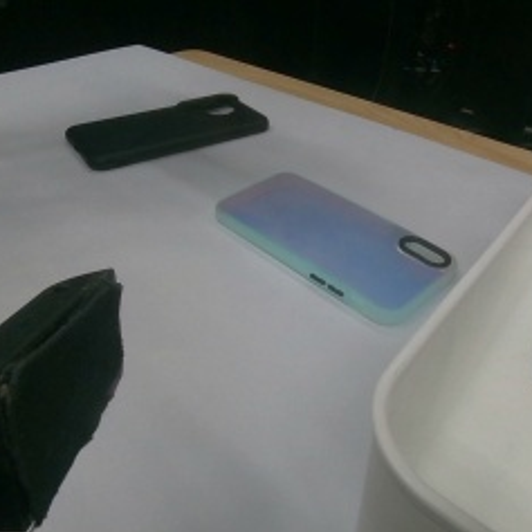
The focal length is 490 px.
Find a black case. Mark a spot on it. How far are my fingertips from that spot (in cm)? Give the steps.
Where the fingertips would meet: pixel (318, 297), depth: about 11.2 cm
Black case: pixel (164, 129), depth: about 41.4 cm
Forward = object depth - fingertip depth = 41.4 - 11.2 = 30.2 cm
Right of the fingertips: about -10.6 cm
Down from the fingertips: about -12.5 cm
Total distance = sqrt(forward^2 + right^2 + down^2) = sqrt(30.2^2 + (-10.6)^2 + (-12.5)^2) = 34.4 cm
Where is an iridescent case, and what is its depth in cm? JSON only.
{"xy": [340, 245], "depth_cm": 29.3}
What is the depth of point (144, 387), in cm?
21.6
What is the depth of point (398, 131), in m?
0.453
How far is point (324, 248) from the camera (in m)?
0.291
